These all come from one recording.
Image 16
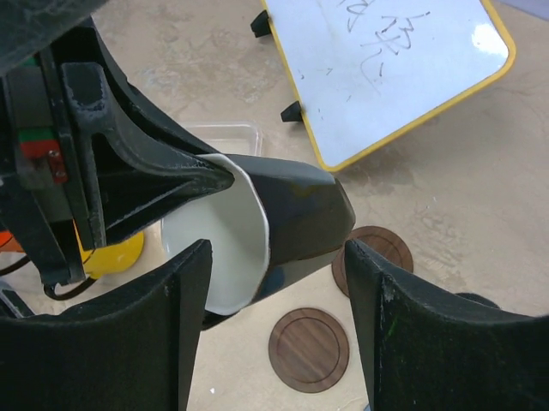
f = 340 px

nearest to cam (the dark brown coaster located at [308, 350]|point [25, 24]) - point [25, 24]
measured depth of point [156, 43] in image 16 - 52 cm
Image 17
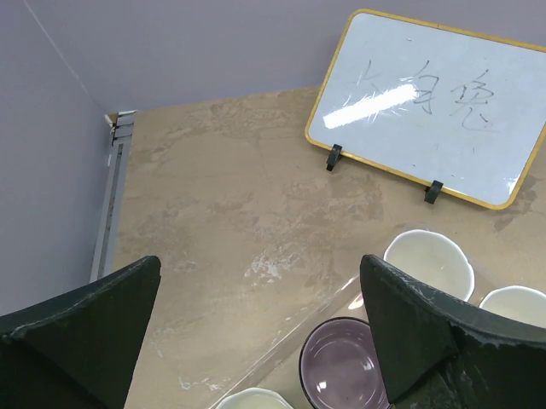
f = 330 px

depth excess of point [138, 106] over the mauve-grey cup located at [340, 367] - 28 cm
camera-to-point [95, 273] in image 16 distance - 40 cm
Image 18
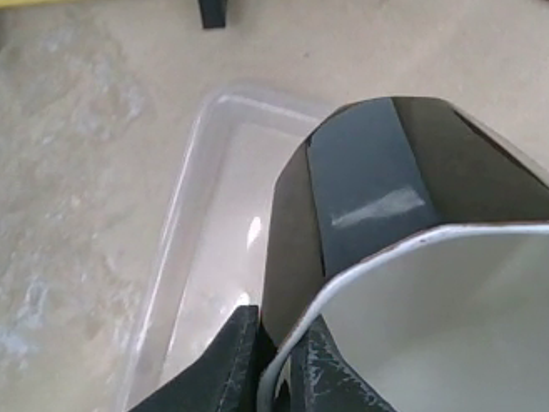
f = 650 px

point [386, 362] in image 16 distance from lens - 9 cm
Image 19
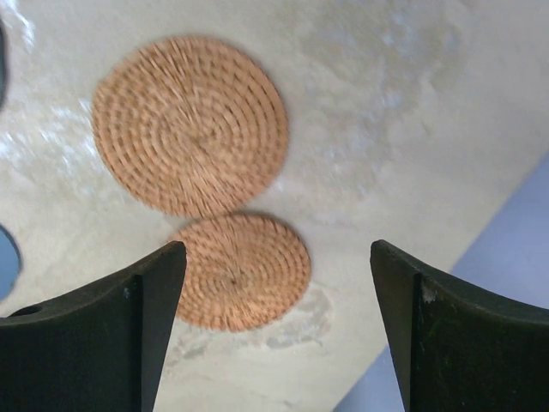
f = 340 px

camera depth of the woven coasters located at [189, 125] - 17 cm
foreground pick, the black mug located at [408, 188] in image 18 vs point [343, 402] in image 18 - point [343, 402] in image 18
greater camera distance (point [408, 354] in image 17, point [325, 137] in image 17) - point [325, 137] in image 17
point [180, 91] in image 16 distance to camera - 49 cm
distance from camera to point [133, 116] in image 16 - 13 cm
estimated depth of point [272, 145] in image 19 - 19 cm
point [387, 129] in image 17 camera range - 47 cm
